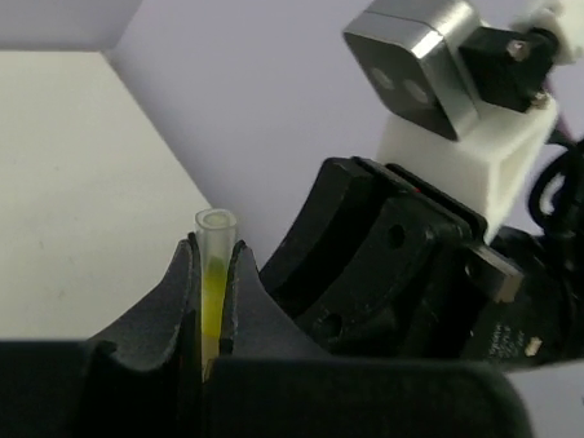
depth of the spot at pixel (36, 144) 61.4 centimetres
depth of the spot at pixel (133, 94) 85.4 centimetres
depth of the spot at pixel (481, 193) 15.7 centimetres
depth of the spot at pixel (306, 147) 73.4 centimetres
